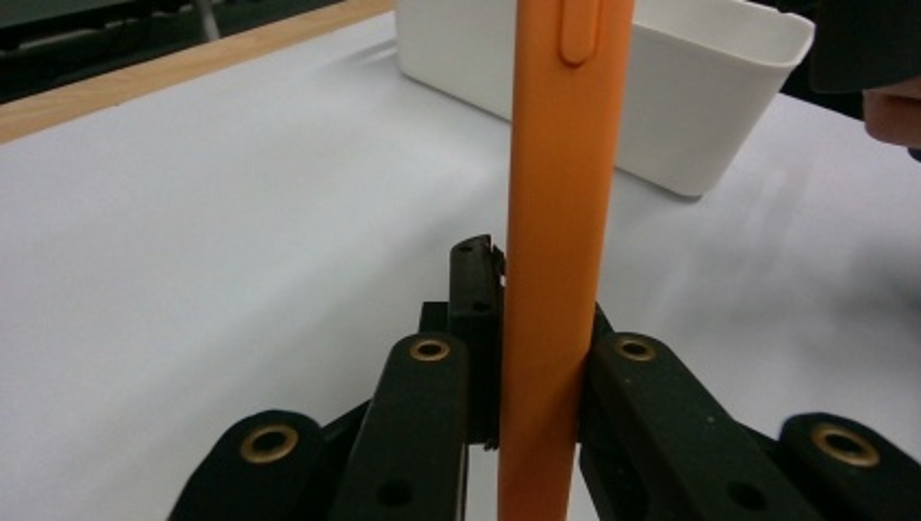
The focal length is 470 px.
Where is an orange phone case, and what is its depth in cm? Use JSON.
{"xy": [574, 31], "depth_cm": 5.7}
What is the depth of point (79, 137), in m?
0.308
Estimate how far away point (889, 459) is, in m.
0.055
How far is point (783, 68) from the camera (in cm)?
24.0
